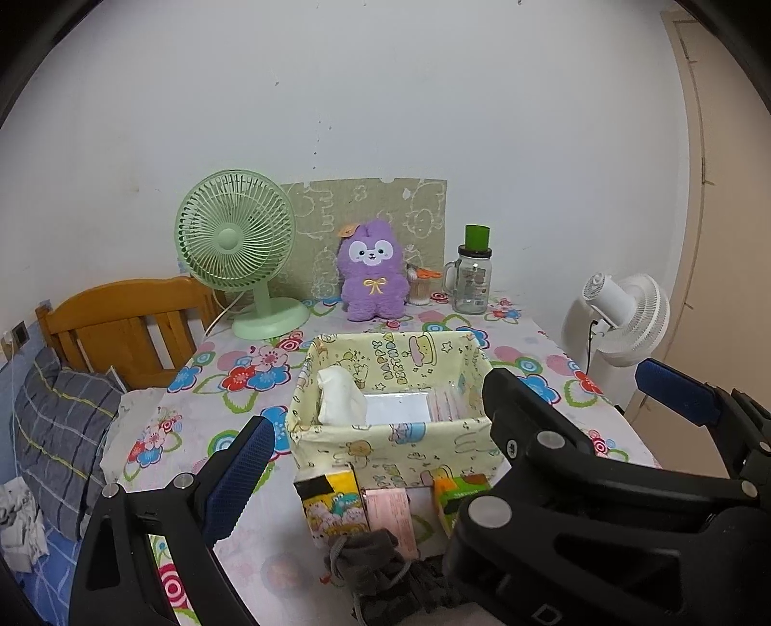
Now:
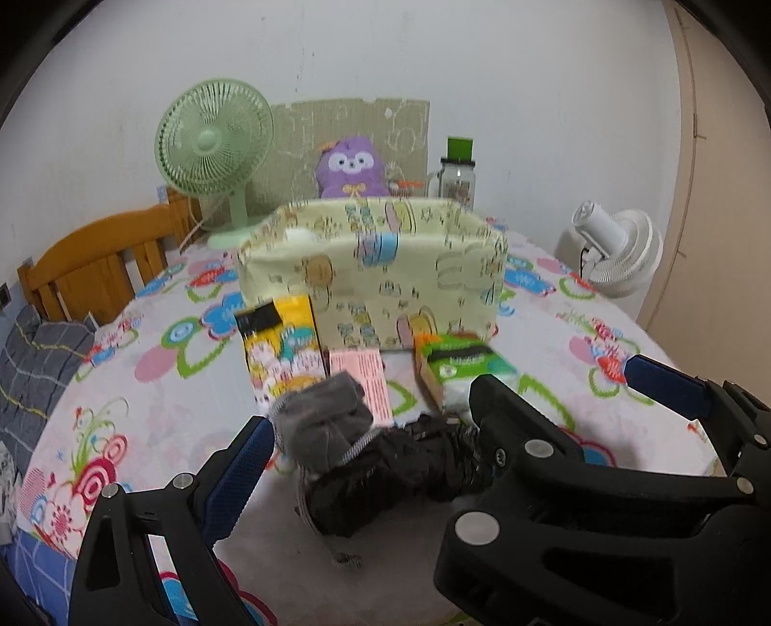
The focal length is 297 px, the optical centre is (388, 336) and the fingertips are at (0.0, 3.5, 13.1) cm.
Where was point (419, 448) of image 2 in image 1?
[435, 584]
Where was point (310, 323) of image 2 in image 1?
[354, 489]
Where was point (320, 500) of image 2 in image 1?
[371, 613]
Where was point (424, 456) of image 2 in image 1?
[439, 590]
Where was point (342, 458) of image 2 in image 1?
[385, 588]
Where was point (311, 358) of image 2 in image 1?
[356, 513]
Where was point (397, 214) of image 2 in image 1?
[420, 347]
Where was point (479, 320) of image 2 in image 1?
[487, 466]
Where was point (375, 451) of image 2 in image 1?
[406, 584]
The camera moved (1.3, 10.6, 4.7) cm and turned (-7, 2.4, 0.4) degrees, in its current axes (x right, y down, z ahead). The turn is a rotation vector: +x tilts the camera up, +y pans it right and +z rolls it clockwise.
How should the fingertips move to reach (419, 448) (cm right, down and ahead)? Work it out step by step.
Same point in image 1: (435, 584)
Lens distortion: too large to triangulate
Depth ≈ 13.0 cm
Right of the camera ≈ 1.4 cm
Down from the camera ≈ 5.2 cm
From the fingertips = (right, down, depth) - fingertips = (1.4, 5.2, 13.0) - (0.0, 3.5, 13.1) = (1.4, 1.7, -0.1) cm
Would the fingertips close on that exact spot? maybe
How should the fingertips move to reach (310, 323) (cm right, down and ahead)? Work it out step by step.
Same point in image 1: (354, 489)
Lens distortion: too large to triangulate
Depth ≈ 18.1 cm
Right of the camera = (x - centre x) · depth / focal length = (310 - 388) · 18.1 / 297 = -4.8 cm
Down from the camera = (y - centre y) · depth / focal length = (323 - 336) · 18.1 / 297 = -0.8 cm
From the fingertips = (right, down, depth) - fingertips = (-4.8, -0.8, 18.1) - (0.0, 3.5, 13.1) = (-4.8, -4.3, 5.0) cm
Would the fingertips close on that exact spot? no
